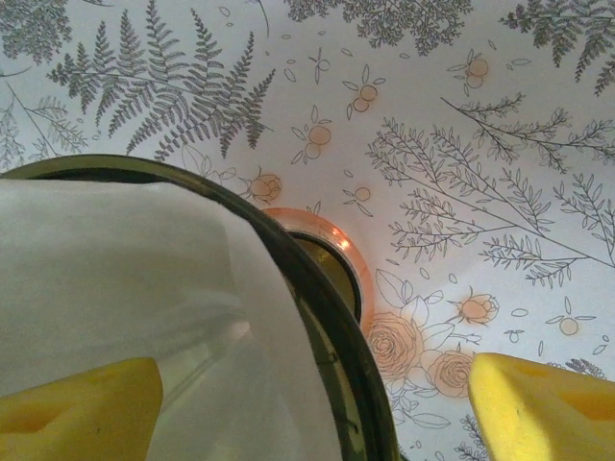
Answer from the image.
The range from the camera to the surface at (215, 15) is twenty-three centimetres.
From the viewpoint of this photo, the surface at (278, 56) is twenty-three centimetres away.
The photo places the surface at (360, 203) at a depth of twenty-two centimetres.
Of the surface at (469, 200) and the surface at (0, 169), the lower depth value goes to the surface at (469, 200).
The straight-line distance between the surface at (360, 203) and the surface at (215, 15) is fifteen centimetres.
